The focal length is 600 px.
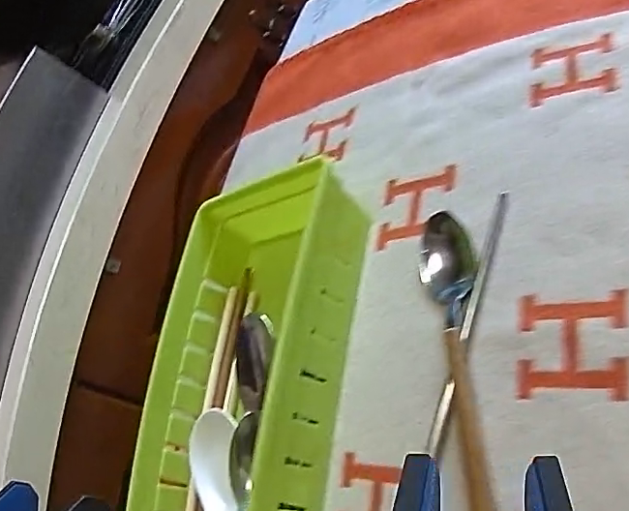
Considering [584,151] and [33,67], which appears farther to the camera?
[33,67]

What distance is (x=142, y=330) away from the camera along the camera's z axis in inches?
18.52

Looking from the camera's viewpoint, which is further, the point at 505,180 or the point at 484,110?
the point at 484,110

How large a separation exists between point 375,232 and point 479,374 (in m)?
0.110

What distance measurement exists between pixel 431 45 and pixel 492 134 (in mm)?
107

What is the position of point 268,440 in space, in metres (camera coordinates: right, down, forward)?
(-0.022, 0.077, 0.246)

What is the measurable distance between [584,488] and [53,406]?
13.74 inches

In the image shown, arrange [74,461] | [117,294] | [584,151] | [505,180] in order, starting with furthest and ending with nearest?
[117,294], [74,461], [505,180], [584,151]

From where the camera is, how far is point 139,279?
1.556 ft

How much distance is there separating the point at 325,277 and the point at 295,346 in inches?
1.61

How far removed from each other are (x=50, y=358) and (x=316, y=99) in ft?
0.870

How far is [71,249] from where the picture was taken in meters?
0.415

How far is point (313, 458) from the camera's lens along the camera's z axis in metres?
0.268

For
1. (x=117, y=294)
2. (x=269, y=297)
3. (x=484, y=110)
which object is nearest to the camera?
(x=484, y=110)

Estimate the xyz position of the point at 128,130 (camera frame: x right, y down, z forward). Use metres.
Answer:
(-0.154, -0.101, 0.458)

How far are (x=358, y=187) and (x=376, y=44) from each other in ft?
0.435

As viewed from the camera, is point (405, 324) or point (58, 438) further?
point (58, 438)

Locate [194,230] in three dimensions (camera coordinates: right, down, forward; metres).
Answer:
(-0.076, -0.016, 0.373)

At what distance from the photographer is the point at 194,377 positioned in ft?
1.154

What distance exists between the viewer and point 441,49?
1.171 feet

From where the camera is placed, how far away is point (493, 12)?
1.120 feet

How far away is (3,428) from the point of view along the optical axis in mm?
375

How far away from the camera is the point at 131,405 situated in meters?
0.452
